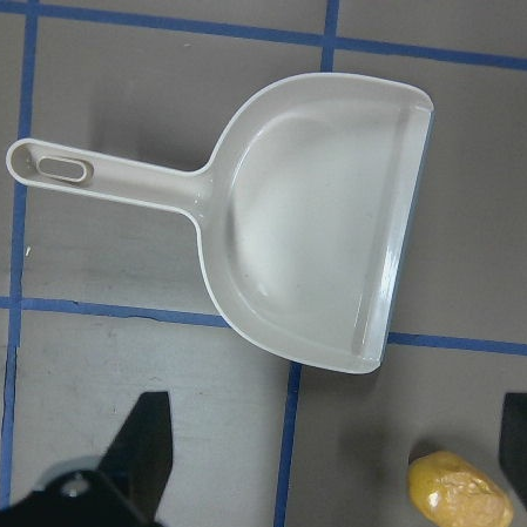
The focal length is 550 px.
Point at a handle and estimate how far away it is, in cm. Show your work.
Location: (38, 163)
Edges: (7, 152), (208, 196)
Size in pixels = √((208 − 7)² + (196 − 152)²) = 206 px
True size ≈ 13.8 cm
Distance = focal length × true size ÷ size in pixels = 550 × 13.8 ÷ 206 = 36.8 cm
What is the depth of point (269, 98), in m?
0.427
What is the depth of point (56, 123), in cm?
45.0
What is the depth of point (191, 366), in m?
0.467
